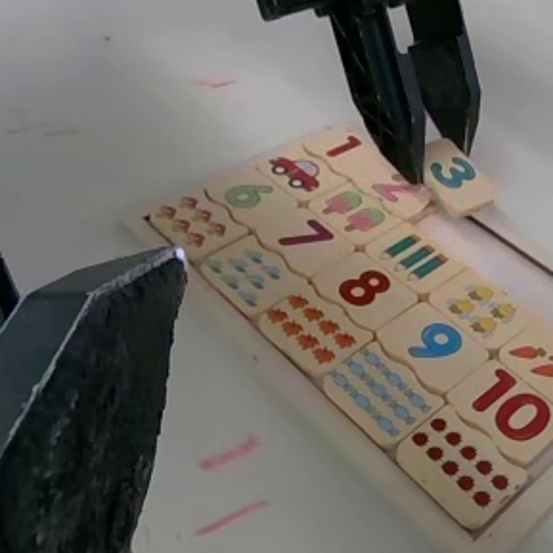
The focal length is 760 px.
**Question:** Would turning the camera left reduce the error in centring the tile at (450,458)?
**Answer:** no

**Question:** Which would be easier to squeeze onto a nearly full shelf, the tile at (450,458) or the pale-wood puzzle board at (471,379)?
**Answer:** the tile

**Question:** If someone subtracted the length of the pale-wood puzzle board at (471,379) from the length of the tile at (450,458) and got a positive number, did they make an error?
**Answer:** yes

